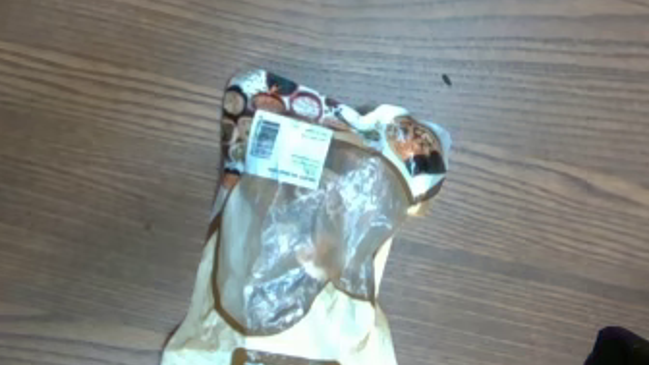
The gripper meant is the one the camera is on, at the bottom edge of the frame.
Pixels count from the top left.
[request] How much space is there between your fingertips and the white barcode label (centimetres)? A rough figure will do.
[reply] 29
